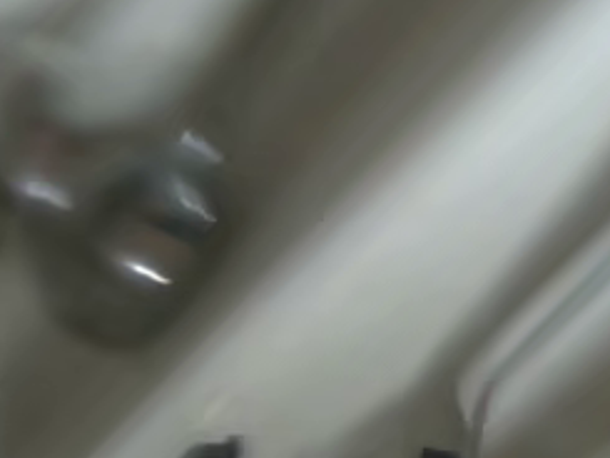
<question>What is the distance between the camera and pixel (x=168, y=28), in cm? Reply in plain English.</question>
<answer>Measured from the camera, pixel (x=168, y=28) is 17.6 cm away.</answer>
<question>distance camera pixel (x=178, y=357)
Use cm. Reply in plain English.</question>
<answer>Pixel (x=178, y=357) is at a depth of 20.0 cm.</answer>
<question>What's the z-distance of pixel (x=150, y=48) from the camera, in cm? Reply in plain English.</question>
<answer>The range from the camera to pixel (x=150, y=48) is 17.8 cm.</answer>
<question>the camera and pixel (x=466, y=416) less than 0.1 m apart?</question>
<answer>No.</answer>
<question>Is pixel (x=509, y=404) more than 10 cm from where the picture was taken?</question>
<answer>Yes.</answer>
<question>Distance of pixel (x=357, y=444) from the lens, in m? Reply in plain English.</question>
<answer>The distance from the camera to pixel (x=357, y=444) is 0.202 m.</answer>
